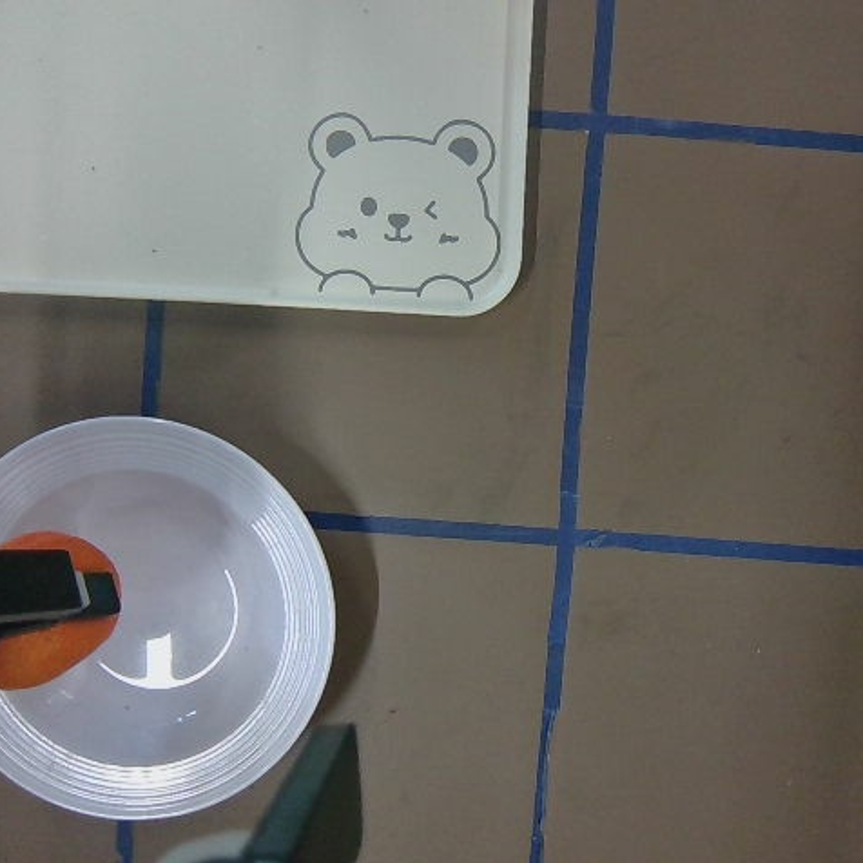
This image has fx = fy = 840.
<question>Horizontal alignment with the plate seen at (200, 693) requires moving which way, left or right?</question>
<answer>left</answer>
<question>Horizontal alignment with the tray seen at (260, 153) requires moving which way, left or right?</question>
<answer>left</answer>
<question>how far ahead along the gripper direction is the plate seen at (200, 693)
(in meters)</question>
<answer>0.317 m</answer>
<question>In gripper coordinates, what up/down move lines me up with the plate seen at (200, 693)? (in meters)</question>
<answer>0.121 m down</answer>
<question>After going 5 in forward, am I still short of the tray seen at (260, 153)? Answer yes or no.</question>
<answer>yes</answer>
